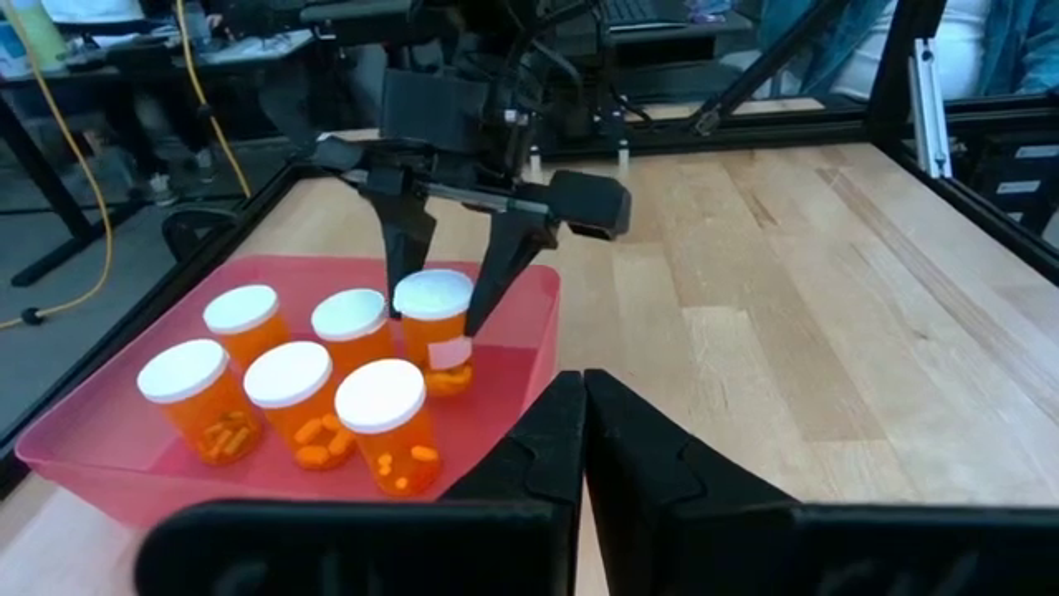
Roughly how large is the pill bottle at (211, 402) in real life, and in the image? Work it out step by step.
Real size ≈ 7.7 cm
Edge pixels: (164, 352), (252, 446)
Size in pixels = √((252 - 164)² + (446 - 352)²) = 129 px
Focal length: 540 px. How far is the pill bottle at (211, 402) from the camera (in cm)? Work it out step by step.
Distance from the camera = focal length · real size / size in pixels = 540 · 7.7 / 129 = 32.2 cm
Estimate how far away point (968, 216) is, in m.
0.496
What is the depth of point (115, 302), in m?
1.878
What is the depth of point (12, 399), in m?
1.507
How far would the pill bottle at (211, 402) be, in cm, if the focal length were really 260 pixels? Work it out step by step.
Distance from the camera = focal length · real size / size in pixels = 260 · 7.7 / 129 = 15.5 cm
